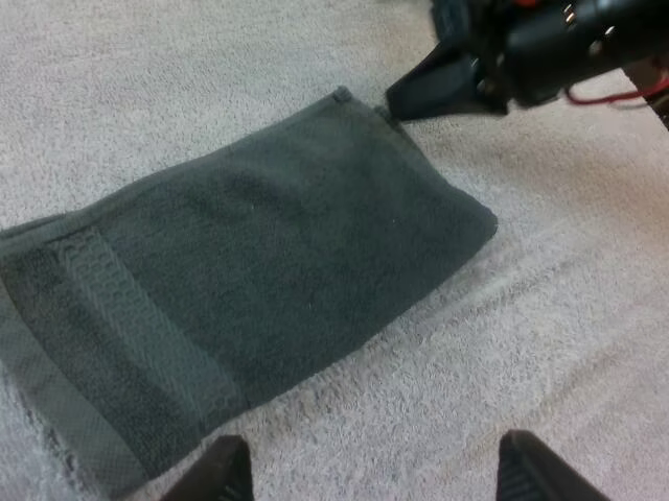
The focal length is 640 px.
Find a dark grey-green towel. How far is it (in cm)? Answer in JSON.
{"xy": [170, 305], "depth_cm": 33.5}
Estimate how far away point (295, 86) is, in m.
0.435
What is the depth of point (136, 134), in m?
0.372
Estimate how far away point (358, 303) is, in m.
0.379
